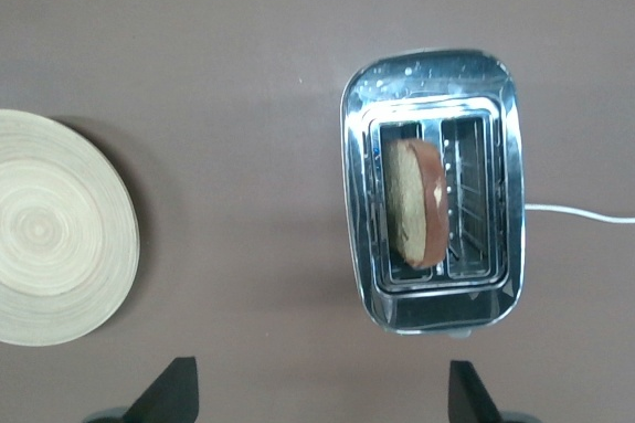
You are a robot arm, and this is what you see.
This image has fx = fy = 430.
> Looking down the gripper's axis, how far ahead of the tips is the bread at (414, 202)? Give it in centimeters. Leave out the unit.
17.8
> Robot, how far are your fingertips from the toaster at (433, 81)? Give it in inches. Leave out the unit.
10.4
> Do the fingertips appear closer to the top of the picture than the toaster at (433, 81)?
no
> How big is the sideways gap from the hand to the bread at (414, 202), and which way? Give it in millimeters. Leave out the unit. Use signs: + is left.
-58
